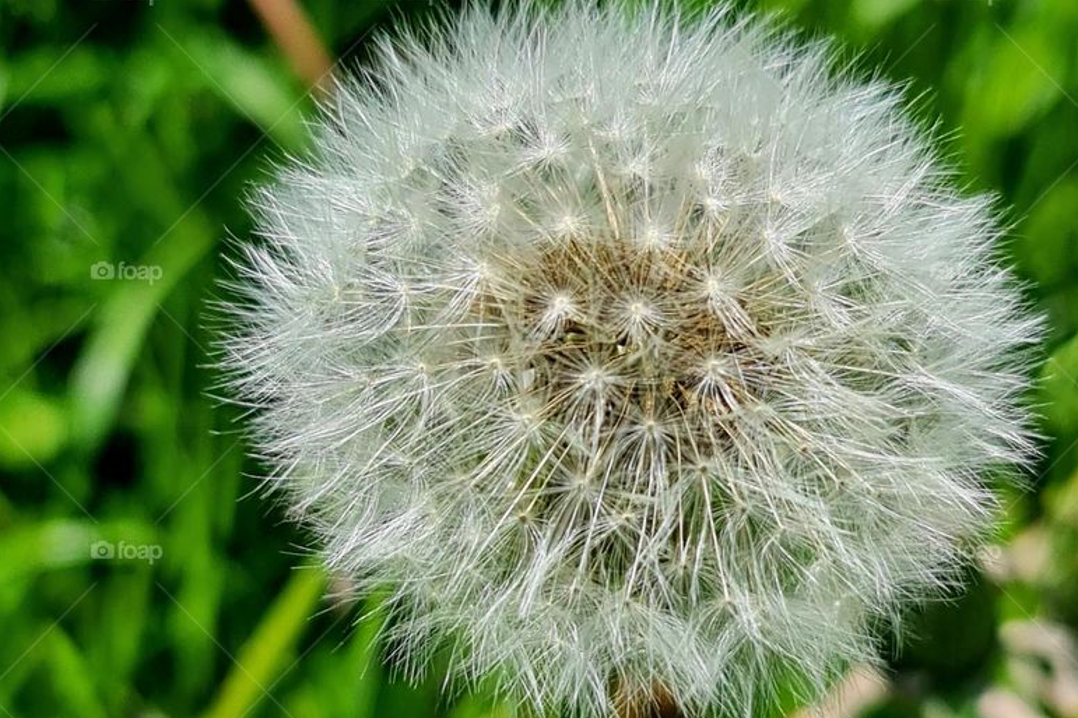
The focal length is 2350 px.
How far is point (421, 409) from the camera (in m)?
0.134
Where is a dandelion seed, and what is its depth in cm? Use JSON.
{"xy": [632, 352], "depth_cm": 13.3}
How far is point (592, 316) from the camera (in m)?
0.134
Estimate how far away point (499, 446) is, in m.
0.132
